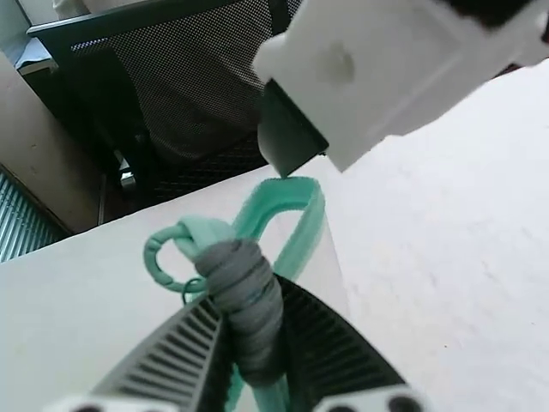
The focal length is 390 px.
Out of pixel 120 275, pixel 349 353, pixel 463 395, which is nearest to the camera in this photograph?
pixel 349 353

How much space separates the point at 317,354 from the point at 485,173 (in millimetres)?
366

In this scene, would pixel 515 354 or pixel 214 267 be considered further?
pixel 515 354

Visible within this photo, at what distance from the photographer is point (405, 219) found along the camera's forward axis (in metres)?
0.366

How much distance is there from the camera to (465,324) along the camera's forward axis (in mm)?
297

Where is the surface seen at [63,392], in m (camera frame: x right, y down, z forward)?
(-0.163, 0.154, 0.315)

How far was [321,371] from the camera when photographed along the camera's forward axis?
3.37 inches

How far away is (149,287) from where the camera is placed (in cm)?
36.6

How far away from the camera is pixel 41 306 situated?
374mm

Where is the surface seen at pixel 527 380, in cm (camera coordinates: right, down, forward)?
(18.0, 12.2, 26.5)

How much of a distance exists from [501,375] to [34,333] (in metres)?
0.383

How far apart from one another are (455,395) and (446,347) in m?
0.033

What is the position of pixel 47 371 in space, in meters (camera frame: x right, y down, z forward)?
(-0.184, 0.143, 0.330)

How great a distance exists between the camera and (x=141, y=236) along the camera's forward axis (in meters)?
0.410

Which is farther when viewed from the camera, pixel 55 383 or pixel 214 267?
pixel 55 383

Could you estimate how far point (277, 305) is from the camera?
0.106 metres

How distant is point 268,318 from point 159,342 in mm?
28

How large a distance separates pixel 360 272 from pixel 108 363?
225 millimetres

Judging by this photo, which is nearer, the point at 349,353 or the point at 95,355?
the point at 349,353

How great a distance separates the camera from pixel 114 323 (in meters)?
0.348

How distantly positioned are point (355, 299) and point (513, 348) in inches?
4.54

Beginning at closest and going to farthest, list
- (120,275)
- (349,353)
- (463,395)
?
(349,353)
(463,395)
(120,275)

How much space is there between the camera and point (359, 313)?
317 mm
